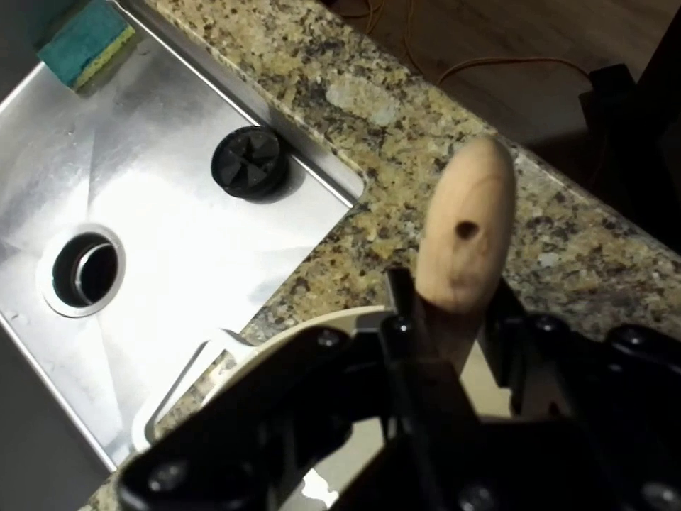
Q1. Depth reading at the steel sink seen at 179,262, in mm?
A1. 597

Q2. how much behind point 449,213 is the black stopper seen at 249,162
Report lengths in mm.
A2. 433

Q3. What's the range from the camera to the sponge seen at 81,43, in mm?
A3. 661

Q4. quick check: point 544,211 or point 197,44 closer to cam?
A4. point 544,211

